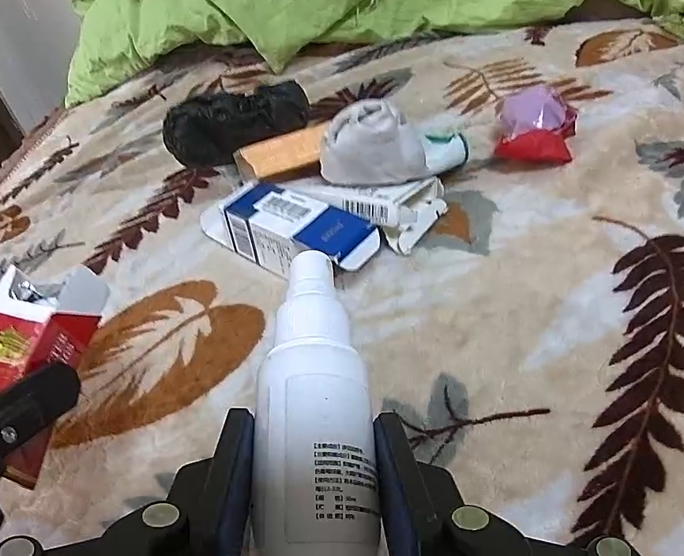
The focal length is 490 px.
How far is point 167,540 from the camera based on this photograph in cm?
6.8

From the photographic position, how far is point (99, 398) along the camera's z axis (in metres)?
0.246

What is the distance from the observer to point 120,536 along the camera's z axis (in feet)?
0.217

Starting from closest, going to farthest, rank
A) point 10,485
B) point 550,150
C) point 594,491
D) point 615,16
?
1. point 594,491
2. point 10,485
3. point 550,150
4. point 615,16

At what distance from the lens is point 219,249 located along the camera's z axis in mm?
332

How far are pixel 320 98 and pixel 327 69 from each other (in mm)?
88

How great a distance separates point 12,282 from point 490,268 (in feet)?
0.776

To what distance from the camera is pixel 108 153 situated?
0.532 metres

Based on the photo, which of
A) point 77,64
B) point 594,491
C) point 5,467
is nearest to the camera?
point 5,467

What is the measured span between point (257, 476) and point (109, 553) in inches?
1.64

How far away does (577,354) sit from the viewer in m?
0.198

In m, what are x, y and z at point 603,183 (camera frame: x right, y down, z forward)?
(0.171, -0.062, 0.280)

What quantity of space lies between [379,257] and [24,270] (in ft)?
1.091

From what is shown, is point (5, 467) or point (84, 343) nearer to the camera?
point (5, 467)

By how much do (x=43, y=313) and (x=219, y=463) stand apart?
11.2 centimetres

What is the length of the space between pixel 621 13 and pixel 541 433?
2.059ft

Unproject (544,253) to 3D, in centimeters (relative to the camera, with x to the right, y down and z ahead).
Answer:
(11.2, -1.4, 25.2)

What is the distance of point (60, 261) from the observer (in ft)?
1.231

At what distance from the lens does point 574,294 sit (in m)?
0.224

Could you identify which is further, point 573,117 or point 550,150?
point 573,117

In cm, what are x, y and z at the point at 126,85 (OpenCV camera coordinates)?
(-34.8, -32.0, 69.6)

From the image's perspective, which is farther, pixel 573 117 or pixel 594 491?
pixel 573 117

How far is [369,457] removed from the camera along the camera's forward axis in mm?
104
